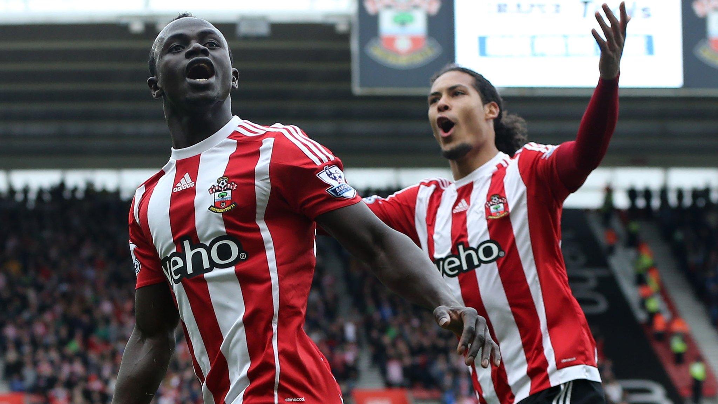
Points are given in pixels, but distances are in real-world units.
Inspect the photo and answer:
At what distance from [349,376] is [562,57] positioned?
787 centimetres

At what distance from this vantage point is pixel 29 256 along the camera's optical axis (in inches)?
842

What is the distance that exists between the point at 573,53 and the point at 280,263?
33.7ft

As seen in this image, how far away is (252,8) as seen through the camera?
16.8 meters

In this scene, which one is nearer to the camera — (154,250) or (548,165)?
(154,250)

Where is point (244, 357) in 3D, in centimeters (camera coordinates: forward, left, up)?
(287, 35, -48)

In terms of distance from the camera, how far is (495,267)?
163 inches

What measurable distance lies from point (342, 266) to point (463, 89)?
19.3m

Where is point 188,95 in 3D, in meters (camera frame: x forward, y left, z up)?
(3.04, 0.56, 0.35)

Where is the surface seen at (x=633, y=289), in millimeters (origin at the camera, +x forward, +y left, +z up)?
(23891, -7064, -2249)

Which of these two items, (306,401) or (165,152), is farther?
(165,152)

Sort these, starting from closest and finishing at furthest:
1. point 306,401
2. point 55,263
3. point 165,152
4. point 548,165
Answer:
point 306,401
point 548,165
point 55,263
point 165,152

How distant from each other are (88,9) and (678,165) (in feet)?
57.1

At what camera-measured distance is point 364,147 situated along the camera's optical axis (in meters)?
25.1

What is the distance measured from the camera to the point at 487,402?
411 cm

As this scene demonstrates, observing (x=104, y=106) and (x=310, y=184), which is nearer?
(x=310, y=184)

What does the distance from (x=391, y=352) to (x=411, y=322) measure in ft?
6.62

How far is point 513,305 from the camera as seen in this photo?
4059mm

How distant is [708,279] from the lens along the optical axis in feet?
75.9

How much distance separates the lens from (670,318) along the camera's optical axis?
2286cm

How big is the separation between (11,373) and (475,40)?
1030cm

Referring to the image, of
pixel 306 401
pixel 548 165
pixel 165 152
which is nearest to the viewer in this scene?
pixel 306 401

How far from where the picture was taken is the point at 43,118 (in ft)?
76.1
